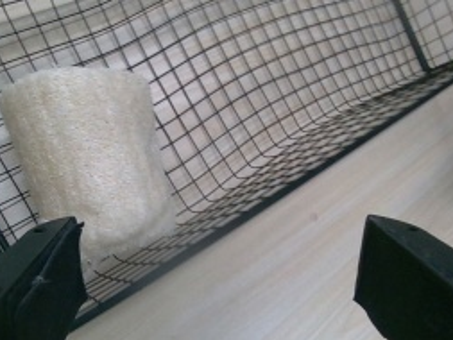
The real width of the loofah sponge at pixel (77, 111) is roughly 5.4 cm.
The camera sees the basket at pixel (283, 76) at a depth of 26.9 cm.
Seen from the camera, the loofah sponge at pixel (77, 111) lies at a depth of 14.9 cm.
